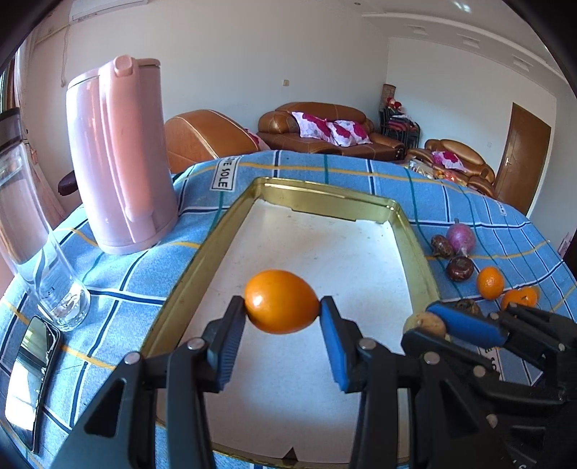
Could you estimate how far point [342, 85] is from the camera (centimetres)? about 266.9 cm
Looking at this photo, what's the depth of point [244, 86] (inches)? about 77.4 in
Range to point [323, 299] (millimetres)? about 111 mm
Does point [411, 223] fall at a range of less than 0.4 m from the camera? yes
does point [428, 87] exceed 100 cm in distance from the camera yes
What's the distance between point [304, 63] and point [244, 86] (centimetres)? about 96.2 cm
